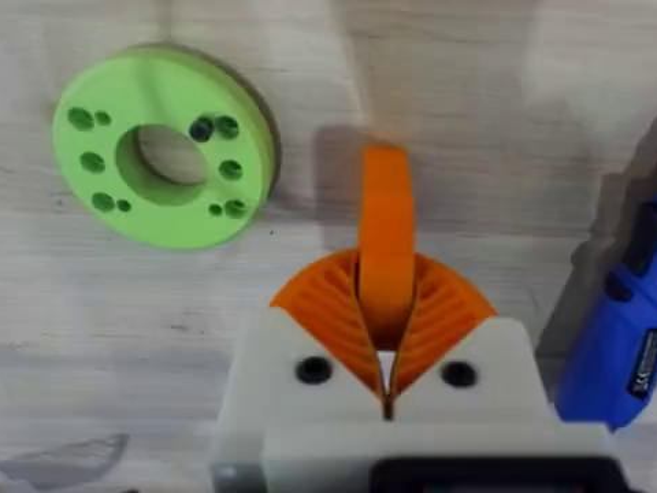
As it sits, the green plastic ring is 2.6 centimetres tall.
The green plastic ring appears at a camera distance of 19.9 centimetres.
